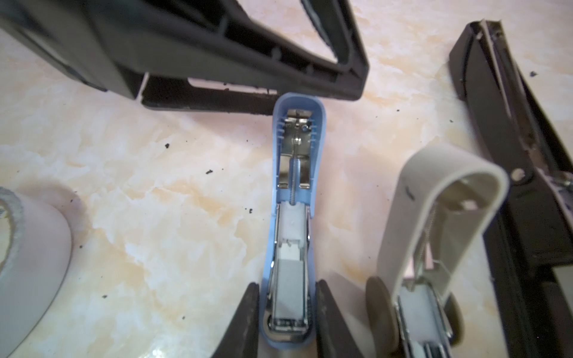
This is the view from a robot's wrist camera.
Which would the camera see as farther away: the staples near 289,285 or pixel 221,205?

pixel 221,205

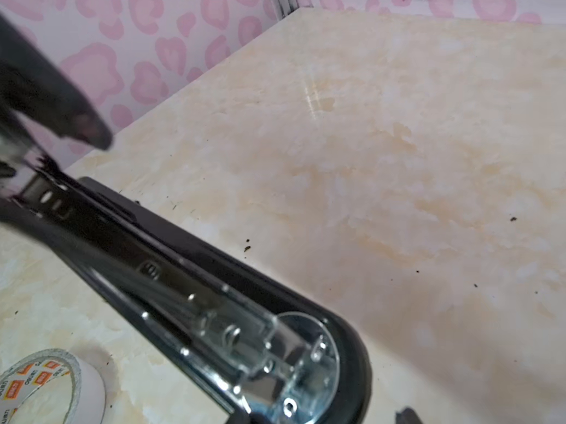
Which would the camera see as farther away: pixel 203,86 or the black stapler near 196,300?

pixel 203,86

